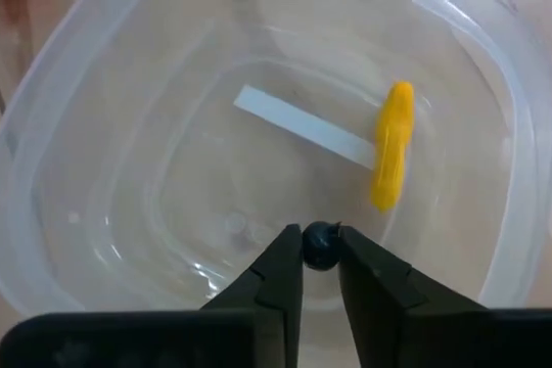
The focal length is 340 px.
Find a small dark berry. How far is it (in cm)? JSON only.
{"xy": [321, 245], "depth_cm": 10.4}
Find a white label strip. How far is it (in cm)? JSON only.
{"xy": [303, 125], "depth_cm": 16.1}
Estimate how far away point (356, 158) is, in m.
0.16
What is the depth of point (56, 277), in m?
0.14
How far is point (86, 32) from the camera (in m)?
0.16
